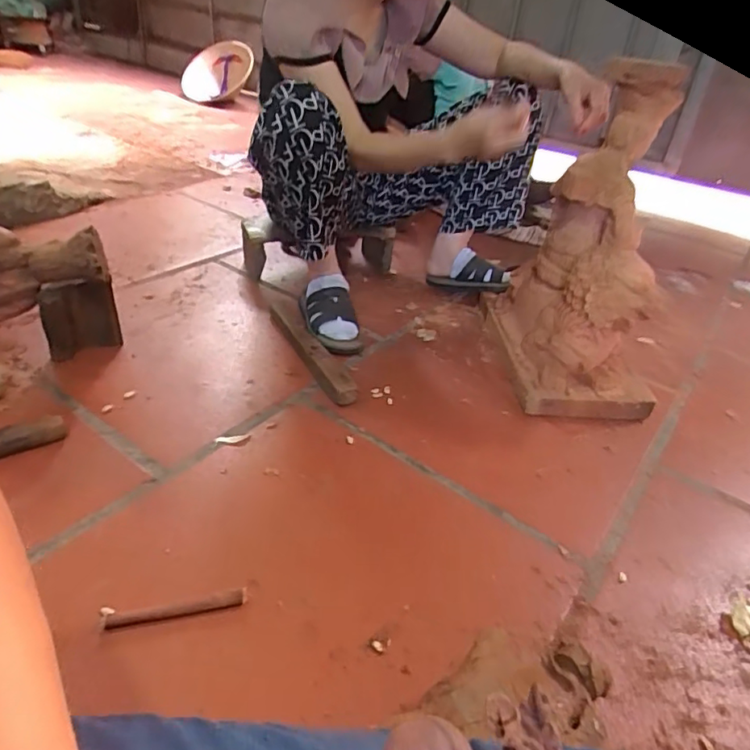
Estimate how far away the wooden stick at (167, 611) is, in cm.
58.9
